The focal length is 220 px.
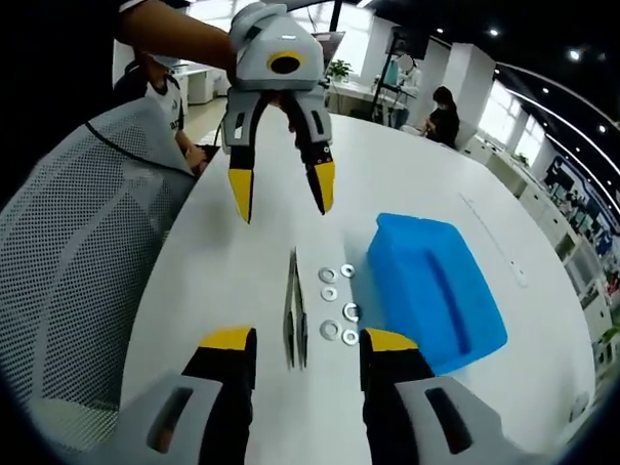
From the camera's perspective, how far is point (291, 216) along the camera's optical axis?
0.274 meters

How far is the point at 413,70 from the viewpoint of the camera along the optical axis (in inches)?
61.16

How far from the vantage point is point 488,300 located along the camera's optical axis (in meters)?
0.163

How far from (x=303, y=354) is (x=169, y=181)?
0.266 metres

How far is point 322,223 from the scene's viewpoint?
0.275m

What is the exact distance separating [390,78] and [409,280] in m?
2.102

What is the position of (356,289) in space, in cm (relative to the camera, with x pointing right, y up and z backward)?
(4.7, -5.8, -21.3)

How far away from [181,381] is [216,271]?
15.4 centimetres

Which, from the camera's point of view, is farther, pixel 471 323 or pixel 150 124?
pixel 150 124

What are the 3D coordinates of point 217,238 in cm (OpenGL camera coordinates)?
(-10.3, -0.6, -22.7)

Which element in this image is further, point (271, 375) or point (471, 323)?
point (471, 323)

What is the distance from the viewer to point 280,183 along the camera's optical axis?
0.324m

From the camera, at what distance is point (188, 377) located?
0.054 meters

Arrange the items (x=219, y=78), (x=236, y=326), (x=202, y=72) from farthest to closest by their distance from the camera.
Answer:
(x=219, y=78), (x=202, y=72), (x=236, y=326)

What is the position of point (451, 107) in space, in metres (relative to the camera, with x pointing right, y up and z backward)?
(1.421, 1.268, -1.568)

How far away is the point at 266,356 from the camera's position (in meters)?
0.150

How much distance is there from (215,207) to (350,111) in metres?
2.603

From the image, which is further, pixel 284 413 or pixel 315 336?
pixel 315 336

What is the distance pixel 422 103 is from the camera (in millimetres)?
3318

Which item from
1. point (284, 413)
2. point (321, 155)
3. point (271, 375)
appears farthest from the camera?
point (321, 155)

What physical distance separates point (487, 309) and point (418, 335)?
11.3cm

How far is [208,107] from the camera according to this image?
10.255 feet

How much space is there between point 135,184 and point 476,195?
0.748 m
